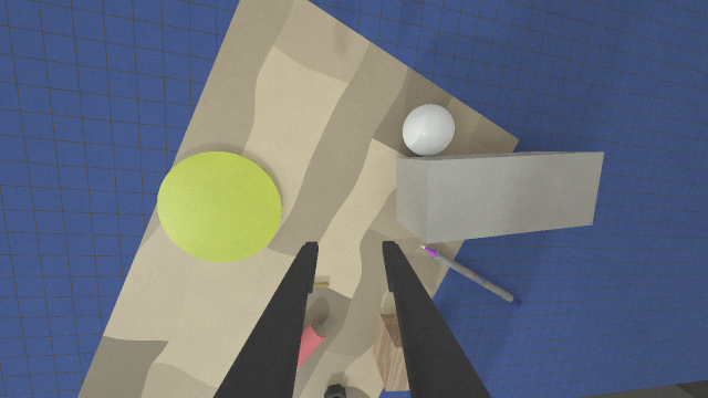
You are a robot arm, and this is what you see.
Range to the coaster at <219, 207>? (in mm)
193
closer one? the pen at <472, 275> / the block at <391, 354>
block
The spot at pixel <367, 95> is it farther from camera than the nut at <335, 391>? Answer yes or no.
no
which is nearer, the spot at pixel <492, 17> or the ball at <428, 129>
ball at <428, 129>
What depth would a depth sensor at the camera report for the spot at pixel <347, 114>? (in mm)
202
